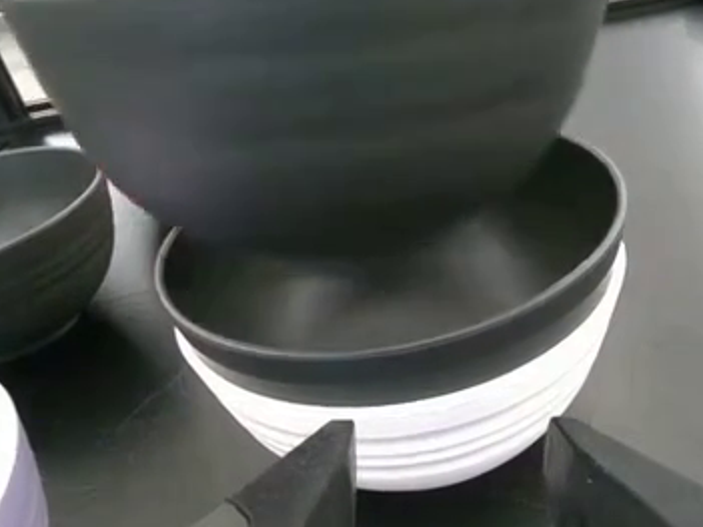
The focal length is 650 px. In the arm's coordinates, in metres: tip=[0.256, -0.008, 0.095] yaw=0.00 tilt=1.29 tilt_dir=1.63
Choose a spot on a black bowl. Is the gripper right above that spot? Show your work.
Black bowl: at (405, 293)
Going straight down, the gripper lands: below the image
Error right in the image ≈ -0.017 m
Error up in the image ≈ 0.151 m
Image right, in the arm's axes = (cos(yaw), sin(yaw)) = (cos(0.00), sin(0.00)) = (1.000, 0.000)
Image up, in the arm's axes = (-sin(yaw), cos(yaw)) = (0.000, 1.000)
Move = error right * image right + error up * image up = -0.017 * (1.000, 0.000) + 0.151 * (0.000, 1.000) = (-0.017, 0.151) m
New position = tip + move = (0.256, -0.008) + (-0.017, 0.151) = (0.239, 0.143) m
Length of the move = sqrt((-0.017)^2 + 0.151^2) = 0.152 m
Lined up (within 0.02 m)? 0.152 >= 0.02, so no
